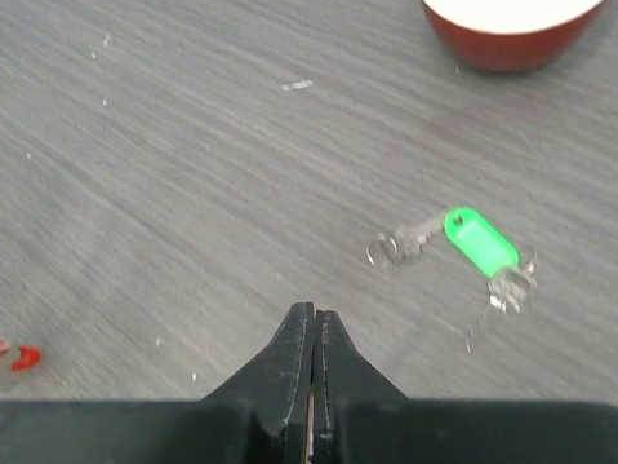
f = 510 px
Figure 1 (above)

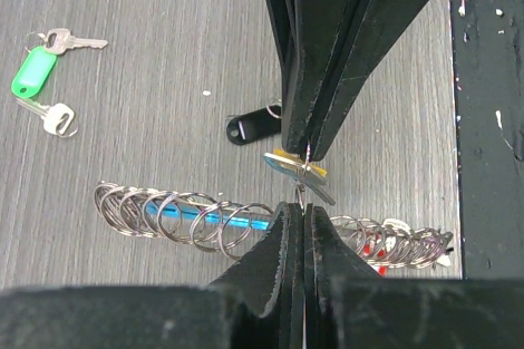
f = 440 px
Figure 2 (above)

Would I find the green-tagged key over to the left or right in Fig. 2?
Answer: left
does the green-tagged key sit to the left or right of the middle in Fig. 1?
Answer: right
